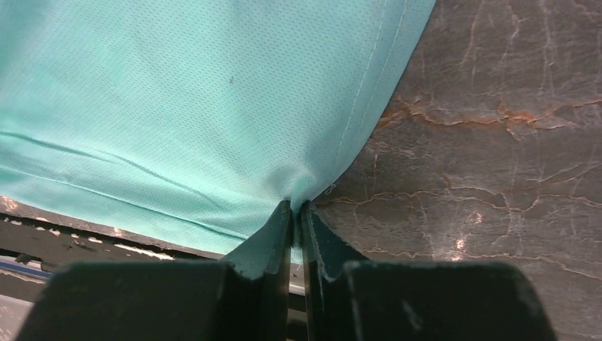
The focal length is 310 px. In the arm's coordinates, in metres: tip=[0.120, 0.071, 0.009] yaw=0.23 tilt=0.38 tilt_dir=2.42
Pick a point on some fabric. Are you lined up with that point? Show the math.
Fabric: at (191, 109)
Where the gripper would land: (298, 200)
Offset right in the picture ~ -0.048 m
Offset up in the picture ~ 0.044 m
Picture right, in the arm's axes = (cos(yaw), sin(yaw)) = (cos(0.23), sin(0.23)) = (0.974, 0.228)
Picture up, in the arm's axes = (-sin(yaw), cos(yaw)) = (-0.228, 0.974)
Move = offset right * picture right + offset up * picture up = -0.048 * (0.974, 0.228) + 0.044 * (-0.228, 0.974) = (-0.057, 0.032) m
Goal = tip + move = (0.120, 0.071) + (-0.057, 0.032) = (0.063, 0.103) m
Length of the move = sqrt((-0.057)**2 + 0.032**2) = 0.065 m
Lined up (within 0.02 m)? 0.065 >= 0.02, so no
